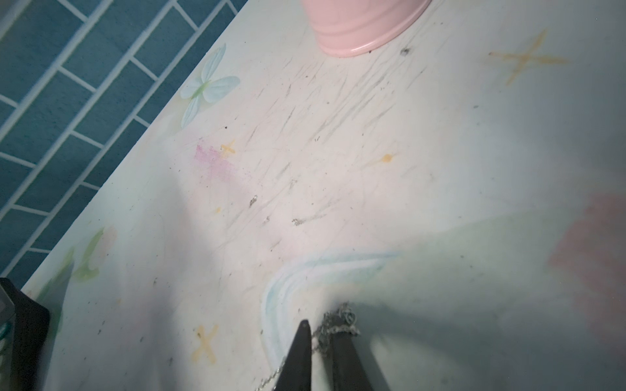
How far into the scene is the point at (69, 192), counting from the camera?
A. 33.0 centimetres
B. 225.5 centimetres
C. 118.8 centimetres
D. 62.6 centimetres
A
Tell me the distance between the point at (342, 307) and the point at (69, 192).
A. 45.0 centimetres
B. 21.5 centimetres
A
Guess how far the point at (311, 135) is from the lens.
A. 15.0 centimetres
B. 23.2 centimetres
A
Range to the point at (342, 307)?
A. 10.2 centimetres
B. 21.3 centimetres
A
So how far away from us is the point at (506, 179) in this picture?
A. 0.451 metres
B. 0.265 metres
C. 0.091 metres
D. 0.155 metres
C
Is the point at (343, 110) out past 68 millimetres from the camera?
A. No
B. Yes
B
